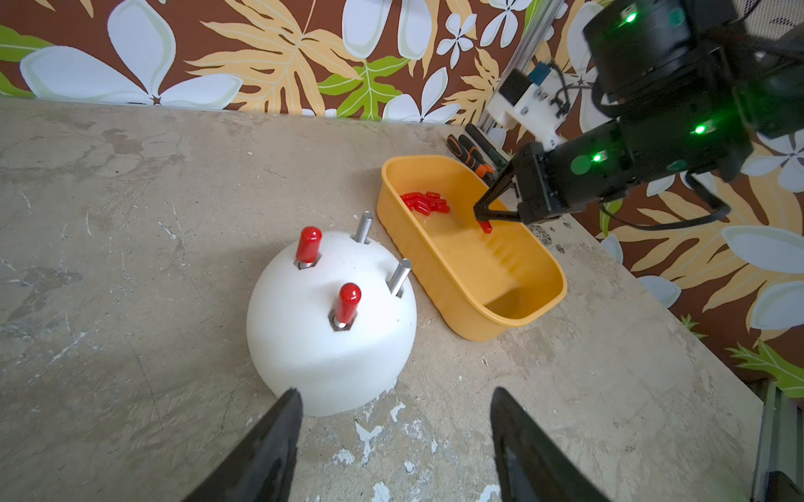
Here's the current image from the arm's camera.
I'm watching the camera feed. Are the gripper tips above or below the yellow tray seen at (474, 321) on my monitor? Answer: In the frame, the gripper tips are below the yellow tray seen at (474, 321).
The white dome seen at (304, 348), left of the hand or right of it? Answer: Left, that's it.
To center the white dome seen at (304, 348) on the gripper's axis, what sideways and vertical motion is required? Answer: Move 5.0cm left and 2.5cm down.
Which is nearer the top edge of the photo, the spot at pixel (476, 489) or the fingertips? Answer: The fingertips are nearer the top of the photo than the spot at pixel (476, 489).
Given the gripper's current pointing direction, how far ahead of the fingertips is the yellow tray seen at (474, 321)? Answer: Still 15.3cm.
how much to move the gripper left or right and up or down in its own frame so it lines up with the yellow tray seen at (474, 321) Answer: You'd move 7.4cm right and 9.7cm down.
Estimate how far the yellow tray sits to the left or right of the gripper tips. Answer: Looks like 7.4cm right.
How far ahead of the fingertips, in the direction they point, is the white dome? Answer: Roughly 4.8cm.
